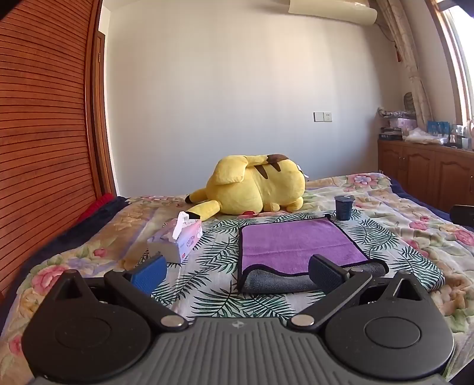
Operator: Of the two, the purple towel located at x=296, y=243 and the yellow plush toy located at x=255, y=185, which one is farther back?
Robot: yellow plush toy
Operator: Planning a pinch grasp on the yellow plush toy located at x=255, y=185: how wide is it? Give it in centimeters. No need to be exact.
Robot: 21
Operator: Say which is more distant from the camera: the dark cup located at x=344, y=207 or the tissue box located at x=181, y=239.
Robot: dark cup
Operator: So how long's the yellow plush toy located at x=255, y=185? Give it in centimeters. No need to be exact.
Robot: 38
Operator: I'd like the distance from the camera to the grey underside located at x=275, y=280. Give it in centimeters. No need to be exact.
Robot: 37
